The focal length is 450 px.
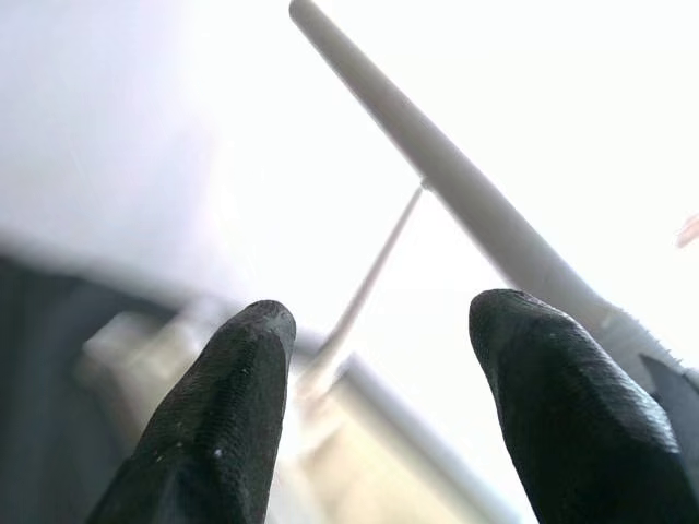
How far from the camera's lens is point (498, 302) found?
3.66 inches

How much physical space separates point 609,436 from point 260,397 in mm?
51

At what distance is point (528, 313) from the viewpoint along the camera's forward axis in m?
0.083

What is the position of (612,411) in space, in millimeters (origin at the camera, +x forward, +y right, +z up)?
(59, 34, -20)

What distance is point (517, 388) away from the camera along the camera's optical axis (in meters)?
0.078

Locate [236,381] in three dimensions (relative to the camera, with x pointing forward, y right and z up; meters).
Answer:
(0.068, -0.019, -0.018)

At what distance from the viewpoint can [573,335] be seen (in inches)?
2.83

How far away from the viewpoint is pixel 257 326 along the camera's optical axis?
0.084 meters

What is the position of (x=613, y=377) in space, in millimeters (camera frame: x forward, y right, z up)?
(63, 37, -17)

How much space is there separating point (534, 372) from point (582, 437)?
0.013 meters

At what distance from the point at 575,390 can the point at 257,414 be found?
0.048 meters

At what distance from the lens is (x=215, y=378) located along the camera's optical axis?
0.223ft

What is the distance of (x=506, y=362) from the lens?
0.082 meters

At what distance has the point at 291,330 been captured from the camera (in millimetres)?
99

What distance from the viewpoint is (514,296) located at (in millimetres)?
95
